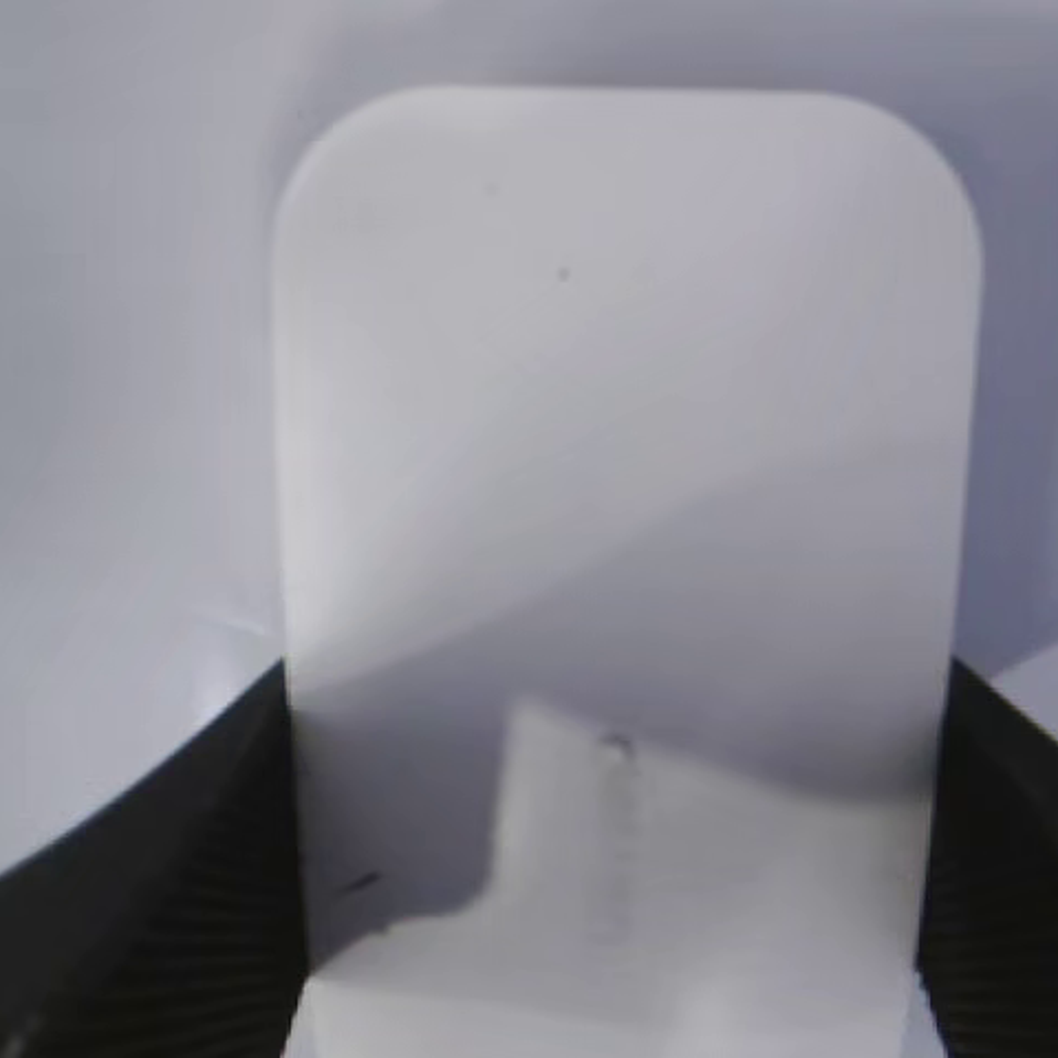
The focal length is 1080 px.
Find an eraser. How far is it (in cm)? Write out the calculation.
Location: (627, 444)
Edges: (283, 573), (957, 573)
Span in pixels = 957 - 283 = 674 px
Actual span ≈ 6.0 cm
Distance = focal length · actual span / span in pixels = 1080 · 6.0 / 674 = 9.6 cm
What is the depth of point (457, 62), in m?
0.119
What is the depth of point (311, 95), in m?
0.120
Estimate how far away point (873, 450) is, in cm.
9.3
